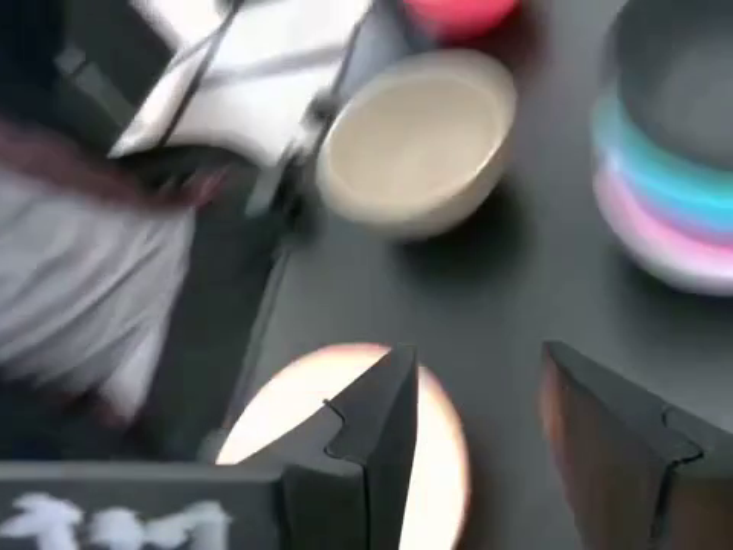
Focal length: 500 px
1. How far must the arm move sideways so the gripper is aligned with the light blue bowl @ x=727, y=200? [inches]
4.8 inches right, roughly.
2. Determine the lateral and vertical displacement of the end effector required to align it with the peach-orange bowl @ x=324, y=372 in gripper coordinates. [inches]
You'd move 3.0 inches left and 4.2 inches down.
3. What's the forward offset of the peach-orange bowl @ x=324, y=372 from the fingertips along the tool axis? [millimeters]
The peach-orange bowl @ x=324, y=372: 168 millimeters.
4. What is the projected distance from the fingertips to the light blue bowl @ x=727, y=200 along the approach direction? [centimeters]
12.3 centimeters in the pointing direction.
